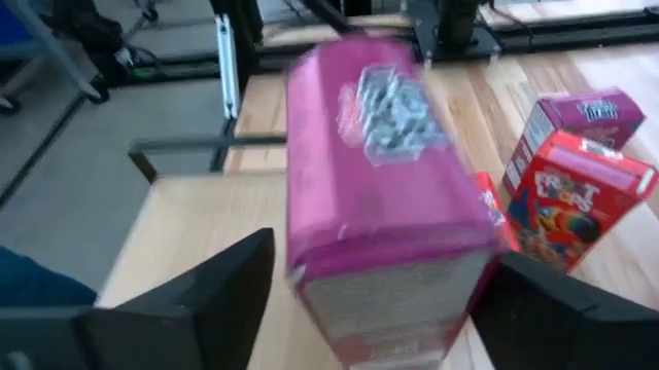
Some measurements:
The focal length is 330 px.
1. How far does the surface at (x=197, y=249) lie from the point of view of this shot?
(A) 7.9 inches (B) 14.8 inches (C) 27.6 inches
(A)
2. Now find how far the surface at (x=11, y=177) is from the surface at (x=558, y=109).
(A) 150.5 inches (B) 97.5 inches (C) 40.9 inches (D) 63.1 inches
(B)
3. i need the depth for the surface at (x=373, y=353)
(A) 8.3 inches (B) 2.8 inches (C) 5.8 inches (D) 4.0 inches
(D)
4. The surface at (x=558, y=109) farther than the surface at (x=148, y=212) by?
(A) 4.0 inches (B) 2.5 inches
(B)
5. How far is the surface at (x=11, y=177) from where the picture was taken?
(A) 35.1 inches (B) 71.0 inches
(B)
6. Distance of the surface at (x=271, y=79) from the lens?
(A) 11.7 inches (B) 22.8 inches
(B)
